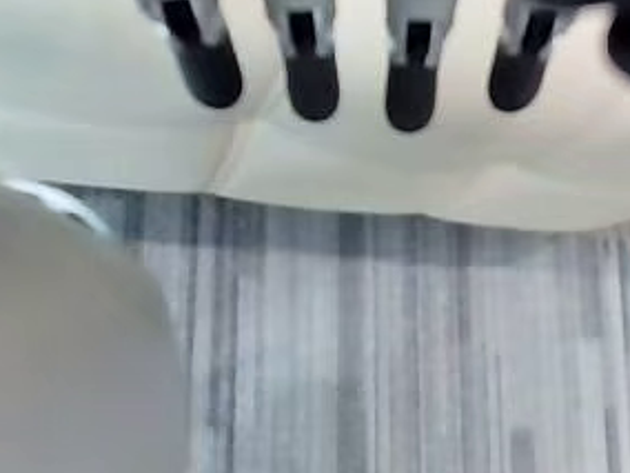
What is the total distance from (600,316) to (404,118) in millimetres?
634

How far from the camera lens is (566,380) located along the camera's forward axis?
2.341ft

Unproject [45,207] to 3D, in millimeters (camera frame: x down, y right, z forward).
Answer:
(-6, -63, 165)

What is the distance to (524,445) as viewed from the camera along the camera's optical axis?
0.679 meters

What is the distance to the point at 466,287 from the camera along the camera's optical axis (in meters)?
0.701

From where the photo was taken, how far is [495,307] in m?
0.706

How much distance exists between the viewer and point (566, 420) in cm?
70.2

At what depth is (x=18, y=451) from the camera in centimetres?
12.8

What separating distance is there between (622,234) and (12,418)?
0.782 meters

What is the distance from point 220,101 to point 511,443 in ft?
1.913

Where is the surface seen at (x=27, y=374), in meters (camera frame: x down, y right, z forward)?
(0.027, -0.055, 0.135)

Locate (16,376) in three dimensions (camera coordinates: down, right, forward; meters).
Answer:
(0.027, -0.056, 0.133)

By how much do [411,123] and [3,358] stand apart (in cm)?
13.0

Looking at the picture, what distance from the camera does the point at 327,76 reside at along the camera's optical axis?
0.186 meters

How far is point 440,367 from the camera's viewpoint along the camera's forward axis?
66.9cm

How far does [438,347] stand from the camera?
26.50 inches
